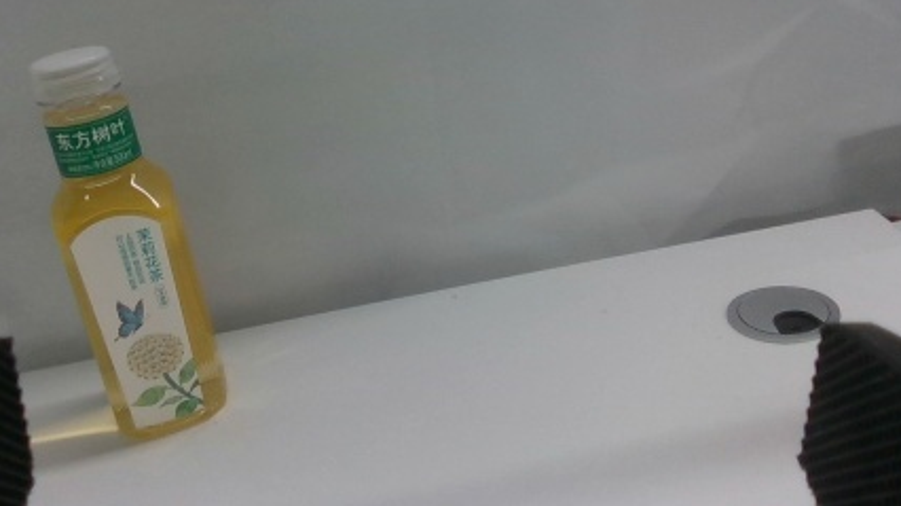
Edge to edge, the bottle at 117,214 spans 6.0 cm.
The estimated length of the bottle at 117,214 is 21.3 cm.
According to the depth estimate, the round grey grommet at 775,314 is 53.3 cm from the camera.
